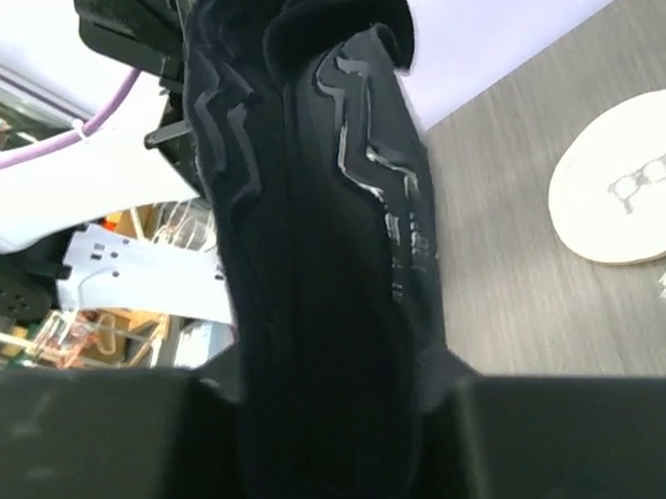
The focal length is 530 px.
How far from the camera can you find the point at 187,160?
325 mm

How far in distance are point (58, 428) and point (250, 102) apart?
0.07m

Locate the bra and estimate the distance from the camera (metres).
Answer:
(316, 266), 0.084 metres

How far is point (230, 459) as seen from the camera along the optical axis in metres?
0.05

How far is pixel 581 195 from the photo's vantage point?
0.47 m

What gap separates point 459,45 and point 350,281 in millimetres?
598

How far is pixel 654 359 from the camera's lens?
372mm

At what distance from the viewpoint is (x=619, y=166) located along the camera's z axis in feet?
1.48

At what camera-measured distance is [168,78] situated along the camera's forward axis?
0.942 ft

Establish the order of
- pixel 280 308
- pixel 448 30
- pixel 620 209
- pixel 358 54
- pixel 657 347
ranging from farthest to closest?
pixel 448 30 → pixel 620 209 → pixel 657 347 → pixel 358 54 → pixel 280 308

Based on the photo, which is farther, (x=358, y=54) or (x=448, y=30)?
(x=448, y=30)

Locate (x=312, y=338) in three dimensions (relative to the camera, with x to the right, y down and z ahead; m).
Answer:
(-0.003, 0.013, 0.080)

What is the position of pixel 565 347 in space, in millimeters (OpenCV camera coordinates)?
(192, 81, 428)

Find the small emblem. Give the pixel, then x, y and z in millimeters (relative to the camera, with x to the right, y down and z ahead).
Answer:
[646,180], at (264, -58, 427)

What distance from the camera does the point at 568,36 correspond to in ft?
1.84

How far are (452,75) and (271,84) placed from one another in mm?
599

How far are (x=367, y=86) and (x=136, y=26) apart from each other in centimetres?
20.5

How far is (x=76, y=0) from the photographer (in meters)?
0.25

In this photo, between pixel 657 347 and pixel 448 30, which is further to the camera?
pixel 448 30
